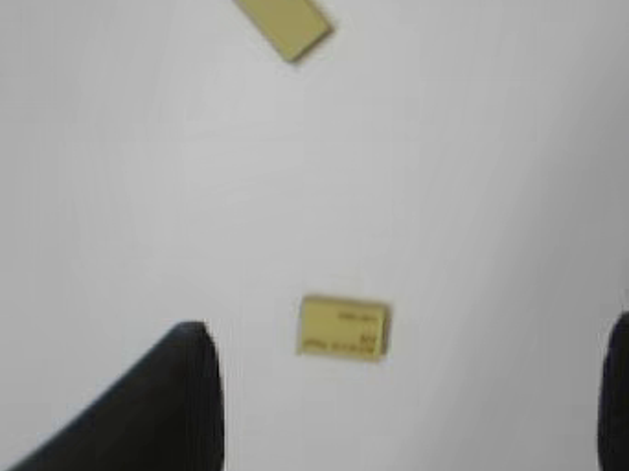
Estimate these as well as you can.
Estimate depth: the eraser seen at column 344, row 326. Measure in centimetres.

34

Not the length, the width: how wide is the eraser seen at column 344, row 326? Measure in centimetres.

2

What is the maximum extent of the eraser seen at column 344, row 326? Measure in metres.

0.03

